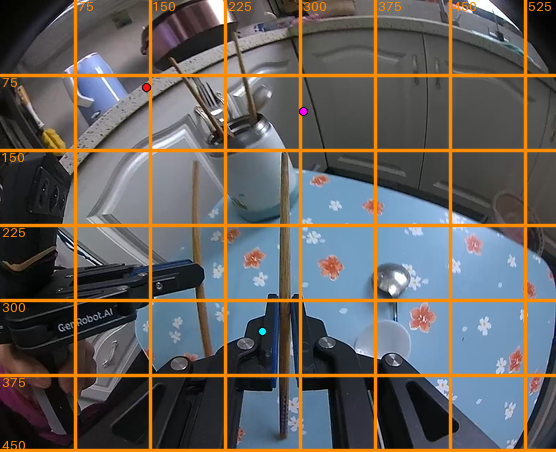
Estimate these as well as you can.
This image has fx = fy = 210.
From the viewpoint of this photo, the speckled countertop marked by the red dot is 25.9 cm away.
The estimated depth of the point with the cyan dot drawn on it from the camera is 8.3 cm.
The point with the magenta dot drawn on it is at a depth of 68.2 cm.
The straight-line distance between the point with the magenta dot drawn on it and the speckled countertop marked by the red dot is 57.8 cm.
